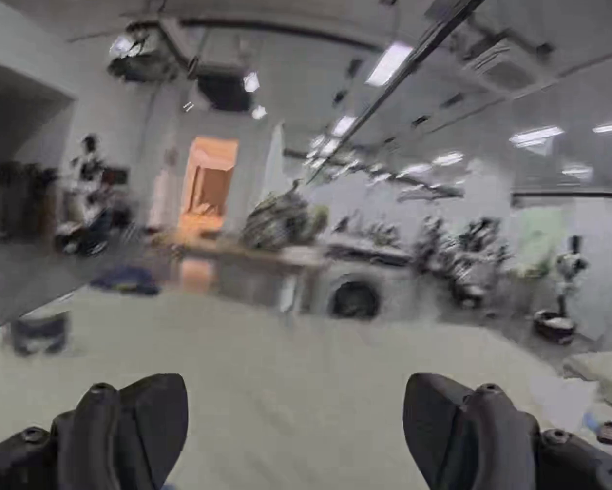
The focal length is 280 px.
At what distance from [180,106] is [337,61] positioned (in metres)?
4.235

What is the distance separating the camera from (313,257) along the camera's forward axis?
1.703 meters

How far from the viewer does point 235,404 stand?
1.716ft

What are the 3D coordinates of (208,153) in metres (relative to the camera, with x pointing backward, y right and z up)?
(-6.441, -2.417, 2.312)

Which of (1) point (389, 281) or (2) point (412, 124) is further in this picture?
(2) point (412, 124)

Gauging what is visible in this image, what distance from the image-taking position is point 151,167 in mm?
5338

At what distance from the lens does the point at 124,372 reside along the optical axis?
49.4 cm

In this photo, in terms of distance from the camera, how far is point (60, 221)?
3482 millimetres

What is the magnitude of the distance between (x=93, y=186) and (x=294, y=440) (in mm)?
3932

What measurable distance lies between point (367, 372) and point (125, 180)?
5868 mm

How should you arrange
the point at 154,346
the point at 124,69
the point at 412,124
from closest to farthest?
1. the point at 154,346
2. the point at 124,69
3. the point at 412,124

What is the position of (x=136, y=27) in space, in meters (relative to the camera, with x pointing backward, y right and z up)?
(-3.081, -2.749, 3.660)

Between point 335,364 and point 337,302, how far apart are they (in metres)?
0.991

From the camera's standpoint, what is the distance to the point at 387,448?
463mm

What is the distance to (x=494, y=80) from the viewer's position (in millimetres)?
2725

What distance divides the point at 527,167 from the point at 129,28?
9.619 metres

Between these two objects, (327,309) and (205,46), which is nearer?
(327,309)

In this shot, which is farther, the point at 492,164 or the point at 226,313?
the point at 492,164

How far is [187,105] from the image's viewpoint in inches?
233.73

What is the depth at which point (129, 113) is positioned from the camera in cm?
474.0

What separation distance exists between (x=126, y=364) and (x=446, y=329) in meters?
1.363

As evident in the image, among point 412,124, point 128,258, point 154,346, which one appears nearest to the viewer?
point 154,346

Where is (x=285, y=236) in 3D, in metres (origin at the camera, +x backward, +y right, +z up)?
(-1.653, -0.123, 0.050)
